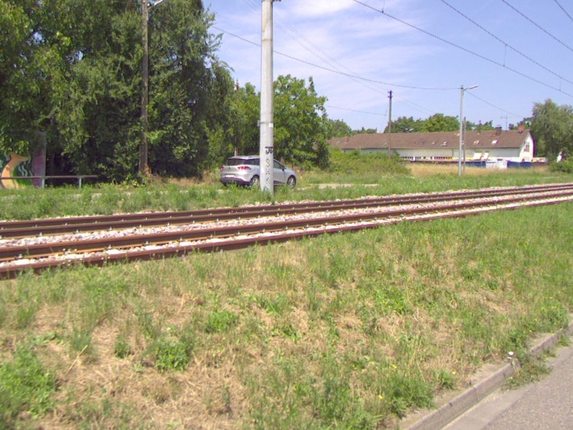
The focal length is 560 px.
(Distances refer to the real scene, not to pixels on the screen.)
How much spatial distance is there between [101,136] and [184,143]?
3788 mm

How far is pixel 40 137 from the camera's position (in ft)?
69.4

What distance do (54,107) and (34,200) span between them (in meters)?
9.53

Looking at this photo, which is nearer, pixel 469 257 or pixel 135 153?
pixel 469 257

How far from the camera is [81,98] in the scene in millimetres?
20827

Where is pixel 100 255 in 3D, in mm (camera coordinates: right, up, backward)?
(-2353, -511, -6920)

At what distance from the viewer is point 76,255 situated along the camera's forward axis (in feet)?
22.4

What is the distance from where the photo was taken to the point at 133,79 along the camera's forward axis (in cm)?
2105

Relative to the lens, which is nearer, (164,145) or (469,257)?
(469,257)

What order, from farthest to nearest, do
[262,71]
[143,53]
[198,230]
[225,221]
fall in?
[143,53]
[262,71]
[225,221]
[198,230]

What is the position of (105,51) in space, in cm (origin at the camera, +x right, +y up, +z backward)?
(-715, 623, -2124)

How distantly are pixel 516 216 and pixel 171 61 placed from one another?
16581 millimetres

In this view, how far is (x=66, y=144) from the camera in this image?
2098 cm

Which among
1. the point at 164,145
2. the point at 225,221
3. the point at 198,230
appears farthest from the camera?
the point at 164,145

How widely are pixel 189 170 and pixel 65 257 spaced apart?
62.5 feet

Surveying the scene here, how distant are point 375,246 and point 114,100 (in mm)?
18629

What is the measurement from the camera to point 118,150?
21647 mm

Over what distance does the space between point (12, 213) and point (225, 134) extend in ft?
58.4

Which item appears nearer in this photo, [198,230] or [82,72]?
[198,230]

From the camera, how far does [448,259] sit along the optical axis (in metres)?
6.78

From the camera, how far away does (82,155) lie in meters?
22.1

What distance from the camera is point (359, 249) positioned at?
20.5 ft

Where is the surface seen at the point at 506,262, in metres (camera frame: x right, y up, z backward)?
(2.59, -0.52, -7.37)
